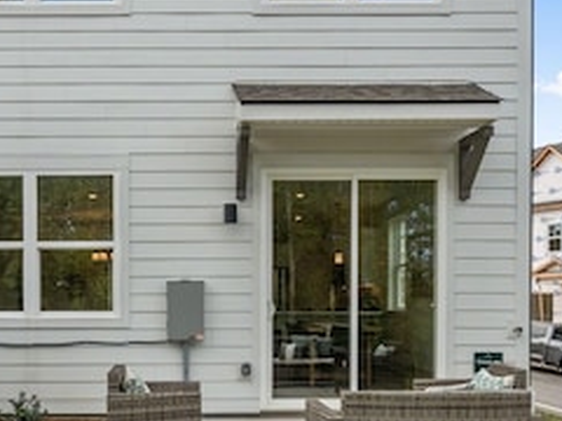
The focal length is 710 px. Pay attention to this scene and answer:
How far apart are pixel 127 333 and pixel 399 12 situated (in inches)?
164

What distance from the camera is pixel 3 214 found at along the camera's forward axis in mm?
6859

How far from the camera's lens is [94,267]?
6.88 meters

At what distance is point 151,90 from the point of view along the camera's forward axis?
7.17 meters

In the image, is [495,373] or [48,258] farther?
[48,258]

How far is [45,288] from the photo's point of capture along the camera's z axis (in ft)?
22.3

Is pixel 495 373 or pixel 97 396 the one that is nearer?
pixel 495 373

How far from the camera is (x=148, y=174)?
277 inches

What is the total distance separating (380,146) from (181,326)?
104 inches

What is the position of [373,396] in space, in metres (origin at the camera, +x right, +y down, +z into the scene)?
(0.53, 1.09, 4.07)

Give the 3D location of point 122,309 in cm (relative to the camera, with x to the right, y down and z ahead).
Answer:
(-157, 99, 681)

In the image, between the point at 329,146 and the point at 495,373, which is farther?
the point at 329,146

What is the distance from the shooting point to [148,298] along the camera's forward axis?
271 inches

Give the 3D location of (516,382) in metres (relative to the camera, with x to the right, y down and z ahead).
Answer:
(1.66, 1.24, 5.10)

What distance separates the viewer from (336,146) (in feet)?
23.7

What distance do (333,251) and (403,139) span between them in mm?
1286

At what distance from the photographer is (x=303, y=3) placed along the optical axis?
24.4 ft

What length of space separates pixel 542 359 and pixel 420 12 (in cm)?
1595

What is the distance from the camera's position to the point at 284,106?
21.4 feet

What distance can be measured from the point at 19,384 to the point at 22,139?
8.01ft

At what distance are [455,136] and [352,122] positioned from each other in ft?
4.23
